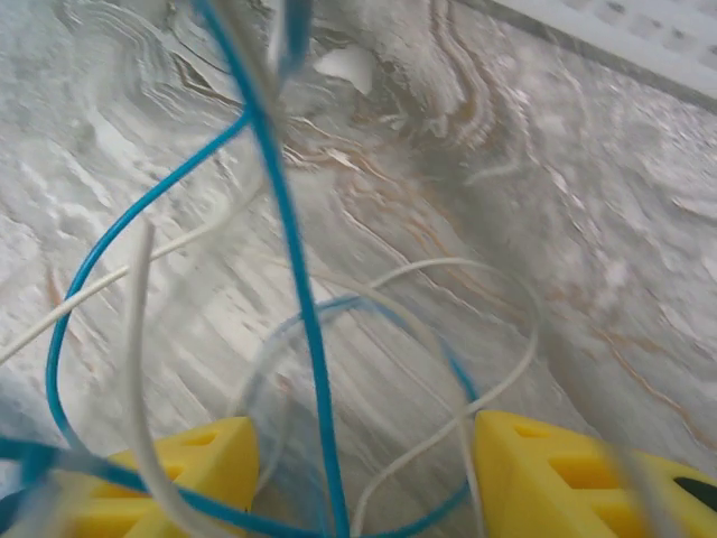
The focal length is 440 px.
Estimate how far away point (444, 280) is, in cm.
11.8
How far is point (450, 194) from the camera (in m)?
0.128
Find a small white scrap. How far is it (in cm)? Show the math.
Pixel: (352, 64)
Opposite edges: (326, 53), (372, 75)
Apparent size = √((372 − 326)² + (75 − 53)²) = 51 px
Physical size ≈ 1.8 cm
Distance from the camera = focal length × physical size / apparent size = 440 × 1.8 / 51 = 15.5 cm
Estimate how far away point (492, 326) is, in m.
0.114
